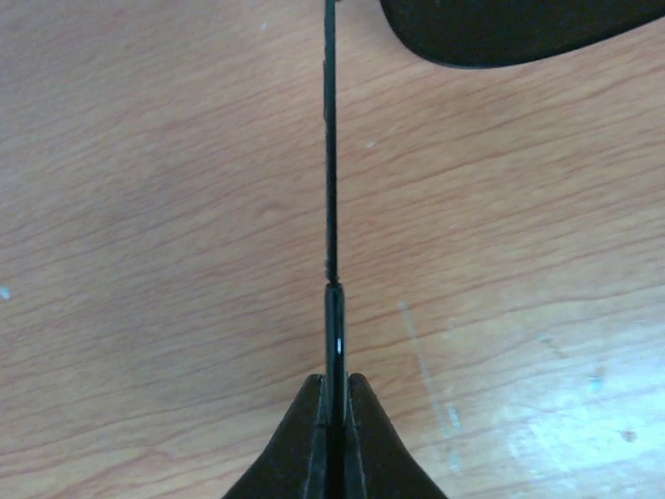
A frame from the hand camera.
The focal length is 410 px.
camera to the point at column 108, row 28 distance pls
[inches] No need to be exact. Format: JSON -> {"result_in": 4}
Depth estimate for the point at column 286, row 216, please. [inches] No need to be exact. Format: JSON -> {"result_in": 4}
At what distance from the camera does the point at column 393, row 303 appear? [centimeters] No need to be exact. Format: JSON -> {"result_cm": 10}
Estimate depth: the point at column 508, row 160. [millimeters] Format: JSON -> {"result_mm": 98}
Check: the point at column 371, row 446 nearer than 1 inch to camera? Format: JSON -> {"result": false}
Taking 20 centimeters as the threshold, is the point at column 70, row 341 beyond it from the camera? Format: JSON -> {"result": false}
